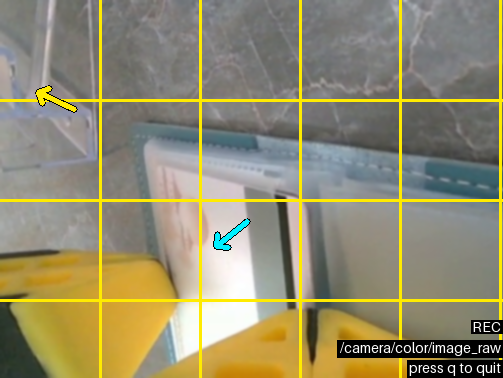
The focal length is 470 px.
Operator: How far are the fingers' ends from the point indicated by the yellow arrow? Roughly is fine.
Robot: ~17 cm
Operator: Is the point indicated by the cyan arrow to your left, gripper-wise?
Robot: yep
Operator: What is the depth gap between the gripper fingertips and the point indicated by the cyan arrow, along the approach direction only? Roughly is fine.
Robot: ~2 cm
